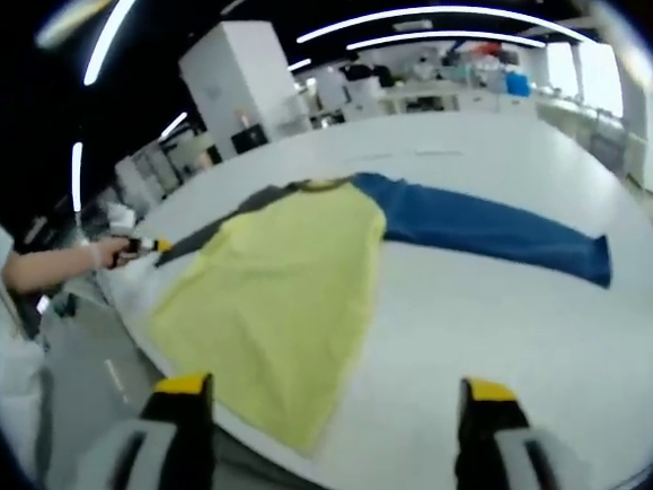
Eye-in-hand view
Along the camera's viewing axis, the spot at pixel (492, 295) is 172 mm out.
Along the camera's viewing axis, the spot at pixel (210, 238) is 477 mm out.
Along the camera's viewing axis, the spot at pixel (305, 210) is 410 mm out.
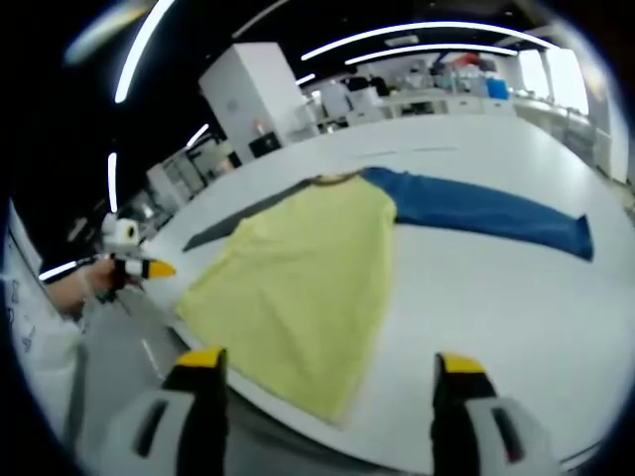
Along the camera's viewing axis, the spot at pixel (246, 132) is 2539 mm out.
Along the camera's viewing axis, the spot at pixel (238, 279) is 305 mm out.
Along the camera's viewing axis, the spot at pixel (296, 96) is 2598 mm out.
